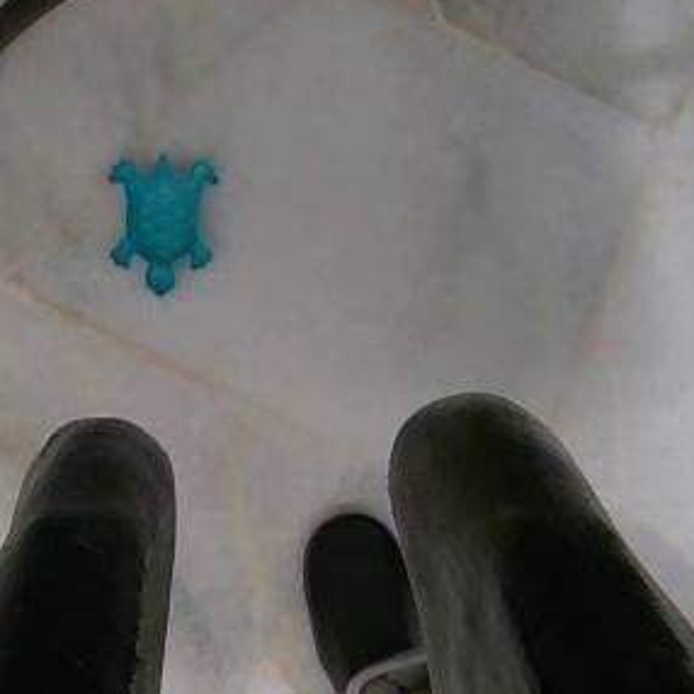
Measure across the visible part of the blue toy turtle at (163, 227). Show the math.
True size ≈ 9.1 cm
Endpoints: (163, 156), (163, 294)
Apparent size = 294 - 156 = 138 px
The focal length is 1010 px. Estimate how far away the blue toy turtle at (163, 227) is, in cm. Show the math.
Distance from the camera = focal length · true size / apparent size = 1010 · 9.1 / 138 = 66.6 cm
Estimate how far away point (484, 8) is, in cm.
66.8
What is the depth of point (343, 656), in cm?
60.5
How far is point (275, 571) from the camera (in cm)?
65.6
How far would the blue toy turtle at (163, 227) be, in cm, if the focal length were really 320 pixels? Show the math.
Distance from the camera = focal length · true size / apparent size = 320 · 9.1 / 138 = 21.1 cm
